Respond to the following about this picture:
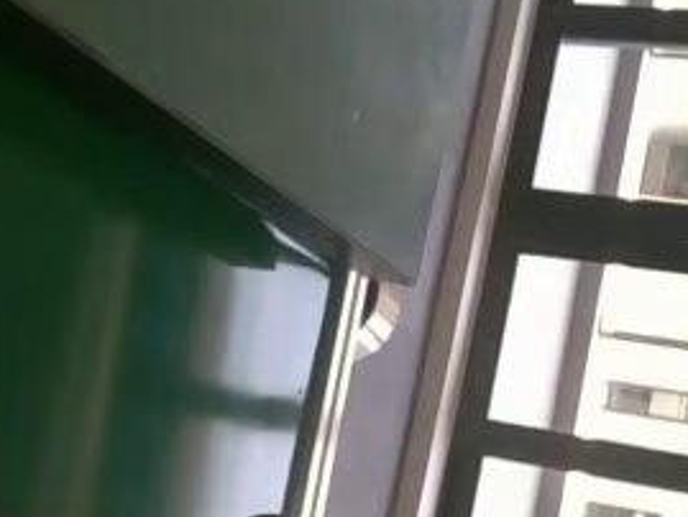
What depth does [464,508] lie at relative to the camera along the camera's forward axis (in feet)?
8.00

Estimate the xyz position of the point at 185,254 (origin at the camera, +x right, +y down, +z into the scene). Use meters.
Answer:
(-0.075, -0.001, 0.541)

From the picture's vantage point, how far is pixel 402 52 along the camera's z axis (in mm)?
643

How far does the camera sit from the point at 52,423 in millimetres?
473

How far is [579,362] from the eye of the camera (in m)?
2.42

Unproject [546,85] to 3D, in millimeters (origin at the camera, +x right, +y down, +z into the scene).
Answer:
(496, -417, 2675)

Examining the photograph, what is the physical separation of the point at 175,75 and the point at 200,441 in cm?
21.2

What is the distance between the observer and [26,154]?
43.7 centimetres

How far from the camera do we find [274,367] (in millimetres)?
639

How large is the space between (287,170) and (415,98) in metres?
0.15

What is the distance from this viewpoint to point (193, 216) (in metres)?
0.54

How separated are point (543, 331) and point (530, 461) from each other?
0.30 m

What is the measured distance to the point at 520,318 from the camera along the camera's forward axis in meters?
2.52

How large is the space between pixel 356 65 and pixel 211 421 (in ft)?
0.67

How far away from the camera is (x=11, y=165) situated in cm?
43.0

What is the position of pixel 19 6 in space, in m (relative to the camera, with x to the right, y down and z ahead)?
(-0.105, -0.082, 0.373)
